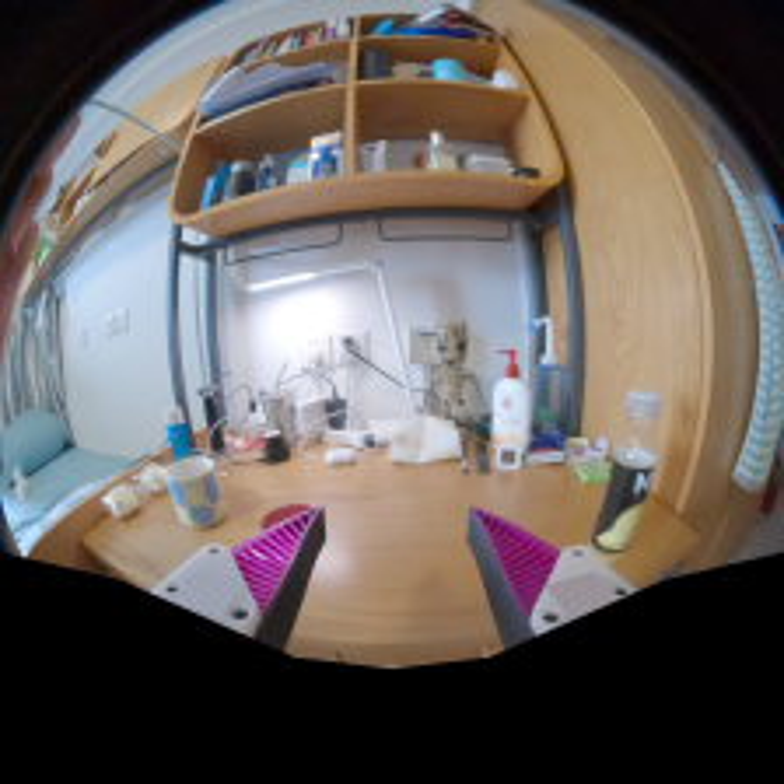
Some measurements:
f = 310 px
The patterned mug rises 8 cm from the table.
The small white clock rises 4 cm from the table.
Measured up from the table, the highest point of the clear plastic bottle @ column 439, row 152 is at 61 cm.
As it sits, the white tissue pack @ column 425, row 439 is 7 cm tall.
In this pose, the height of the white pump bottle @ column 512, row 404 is 15 cm.
